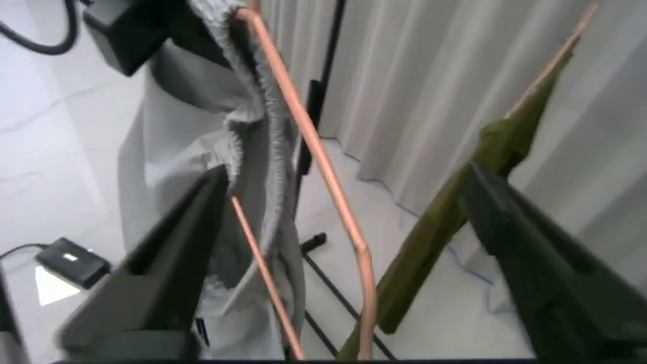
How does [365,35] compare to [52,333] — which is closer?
[52,333]

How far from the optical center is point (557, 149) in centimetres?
96.9

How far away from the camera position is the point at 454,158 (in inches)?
50.75

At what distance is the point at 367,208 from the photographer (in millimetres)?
1600

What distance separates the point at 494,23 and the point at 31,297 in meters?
1.685

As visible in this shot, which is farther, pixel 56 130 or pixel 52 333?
pixel 56 130

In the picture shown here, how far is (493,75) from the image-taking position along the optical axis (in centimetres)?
106.3

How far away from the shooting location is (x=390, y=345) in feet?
3.708

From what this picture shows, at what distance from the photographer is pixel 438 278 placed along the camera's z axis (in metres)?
1.375

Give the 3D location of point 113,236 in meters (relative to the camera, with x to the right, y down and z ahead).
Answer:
(-0.789, 0.204, 1.234)

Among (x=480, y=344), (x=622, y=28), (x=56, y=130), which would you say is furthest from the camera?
(x=56, y=130)

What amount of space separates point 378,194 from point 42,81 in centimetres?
200.6

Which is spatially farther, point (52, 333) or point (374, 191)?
point (374, 191)

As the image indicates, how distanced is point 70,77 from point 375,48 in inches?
71.44

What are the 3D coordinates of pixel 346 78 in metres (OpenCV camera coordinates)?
(0.128, -0.532, 1.670)

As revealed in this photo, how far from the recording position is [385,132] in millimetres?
1528

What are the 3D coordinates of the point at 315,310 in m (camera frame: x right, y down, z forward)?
(-0.019, 0.463, 1.177)

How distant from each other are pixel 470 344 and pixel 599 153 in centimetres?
76.4

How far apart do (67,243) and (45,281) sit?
134 millimetres

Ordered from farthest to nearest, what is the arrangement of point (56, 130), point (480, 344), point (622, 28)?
1. point (56, 130)
2. point (480, 344)
3. point (622, 28)

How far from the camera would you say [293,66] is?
6.295ft

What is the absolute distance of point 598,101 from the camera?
0.848 meters

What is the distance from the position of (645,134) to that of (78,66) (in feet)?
8.906
